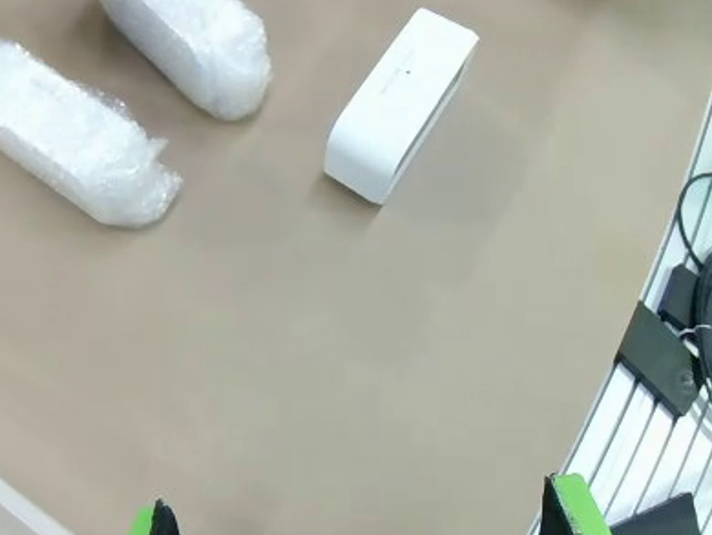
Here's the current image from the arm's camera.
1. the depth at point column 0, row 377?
roughly 39.3 centimetres
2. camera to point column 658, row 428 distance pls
roughly 60.4 centimetres
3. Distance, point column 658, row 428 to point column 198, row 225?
roughly 48.0 centimetres
